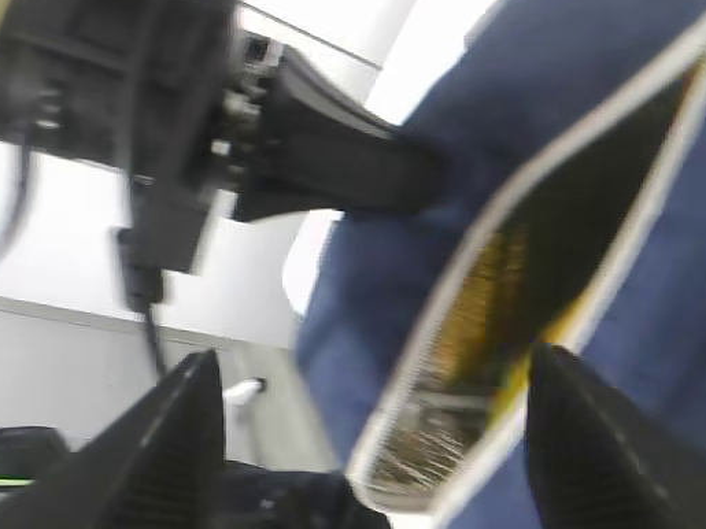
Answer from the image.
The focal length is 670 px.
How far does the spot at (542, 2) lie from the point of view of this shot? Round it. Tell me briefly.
Along the camera's viewing axis, the spot at (542, 2) is 22 centimetres out.
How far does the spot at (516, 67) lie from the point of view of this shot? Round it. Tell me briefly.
Along the camera's viewing axis, the spot at (516, 67) is 22 centimetres out.
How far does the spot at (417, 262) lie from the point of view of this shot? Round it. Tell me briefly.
Along the camera's viewing axis, the spot at (417, 262) is 26 centimetres out.
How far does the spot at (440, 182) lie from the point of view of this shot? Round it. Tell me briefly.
Along the camera's viewing axis, the spot at (440, 182) is 26 centimetres out.
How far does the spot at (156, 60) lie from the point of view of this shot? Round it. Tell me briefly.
Along the camera's viewing axis, the spot at (156, 60) is 20 centimetres out.
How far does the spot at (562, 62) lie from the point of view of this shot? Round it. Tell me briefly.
Along the camera's viewing axis, the spot at (562, 62) is 22 centimetres out.
